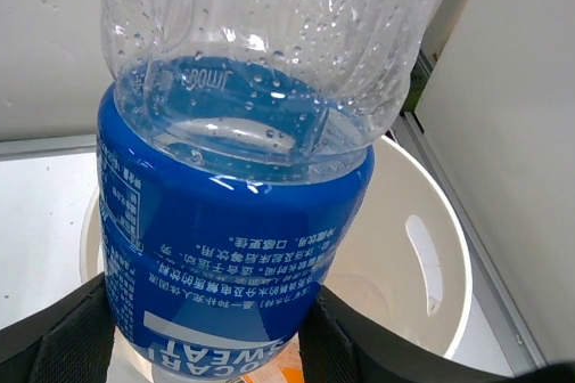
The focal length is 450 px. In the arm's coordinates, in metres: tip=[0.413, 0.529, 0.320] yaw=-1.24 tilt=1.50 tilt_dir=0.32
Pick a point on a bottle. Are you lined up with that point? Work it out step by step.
Bottle: at (261, 66)
Spot straight below the gripper: (208, 282)
Gap right in the picture: about 0.011 m
Gap up in the picture: about 0.023 m
Picture right, in the arm's axes = (cos(yaw), sin(yaw)) = (cos(-1.24), sin(-1.24)) = (0.325, -0.946)
Picture up, in the arm's axes = (-sin(yaw), cos(yaw)) = (0.946, 0.325)
Move = gap right * picture right + gap up * picture up = 0.011 * (0.325, -0.946) + 0.023 * (0.946, 0.325) = (0.025, -0.003) m
Goal = tip + move = (0.413, 0.529) + (0.025, -0.003) = (0.438, 0.526) m
Distance to move = sqrt(0.025^2 + (-0.003)^2) = 0.025 m
Lined up (within 0.02 m)? 0.025 >= 0.02, so no
